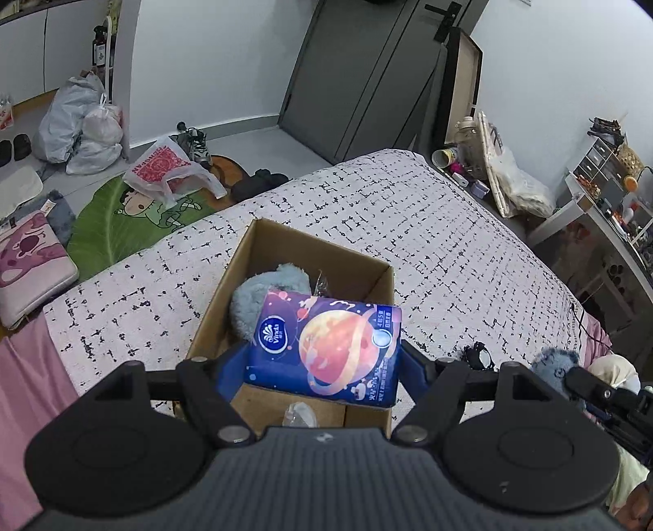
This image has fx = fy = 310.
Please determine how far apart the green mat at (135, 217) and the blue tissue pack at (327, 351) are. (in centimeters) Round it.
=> 104cm
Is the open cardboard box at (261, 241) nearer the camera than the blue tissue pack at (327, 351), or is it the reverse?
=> the blue tissue pack
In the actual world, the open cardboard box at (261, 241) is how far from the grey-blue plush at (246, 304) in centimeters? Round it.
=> 8cm
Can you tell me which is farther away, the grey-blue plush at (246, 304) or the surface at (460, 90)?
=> the surface at (460, 90)
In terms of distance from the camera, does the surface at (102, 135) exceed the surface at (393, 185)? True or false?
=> true
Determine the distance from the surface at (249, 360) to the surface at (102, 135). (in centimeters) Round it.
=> 128cm
